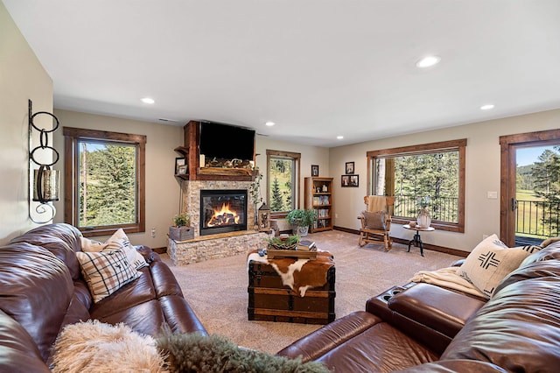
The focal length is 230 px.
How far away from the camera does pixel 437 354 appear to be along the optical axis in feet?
3.85

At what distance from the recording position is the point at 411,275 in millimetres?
3295

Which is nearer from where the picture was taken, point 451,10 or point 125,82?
point 451,10

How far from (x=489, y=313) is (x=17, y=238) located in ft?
8.07

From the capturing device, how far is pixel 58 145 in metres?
3.41

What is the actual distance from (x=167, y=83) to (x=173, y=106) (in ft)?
2.55

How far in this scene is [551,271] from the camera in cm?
98

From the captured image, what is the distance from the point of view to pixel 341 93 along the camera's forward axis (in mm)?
2781

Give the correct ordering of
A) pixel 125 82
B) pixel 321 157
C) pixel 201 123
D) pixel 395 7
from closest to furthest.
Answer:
pixel 395 7 → pixel 125 82 → pixel 201 123 → pixel 321 157

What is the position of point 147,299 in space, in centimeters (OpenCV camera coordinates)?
(-95, 81, 167)

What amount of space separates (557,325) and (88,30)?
2.80 meters

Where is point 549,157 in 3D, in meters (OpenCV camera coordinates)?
(4.04, -0.44, 3.50)

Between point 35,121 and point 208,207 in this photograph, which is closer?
point 35,121

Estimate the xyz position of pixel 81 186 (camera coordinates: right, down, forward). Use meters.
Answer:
(-3.12, 0.01, 3.66)

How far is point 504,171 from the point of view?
375cm

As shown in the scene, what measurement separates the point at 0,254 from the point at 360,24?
2.43 m

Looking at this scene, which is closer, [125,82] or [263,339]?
[263,339]

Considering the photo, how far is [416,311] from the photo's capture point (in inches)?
50.7

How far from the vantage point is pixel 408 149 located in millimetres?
4938

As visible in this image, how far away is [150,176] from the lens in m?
4.12

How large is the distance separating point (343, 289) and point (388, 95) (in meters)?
2.42

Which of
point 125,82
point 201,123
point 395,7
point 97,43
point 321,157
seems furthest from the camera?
point 321,157

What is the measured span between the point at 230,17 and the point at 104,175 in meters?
3.57
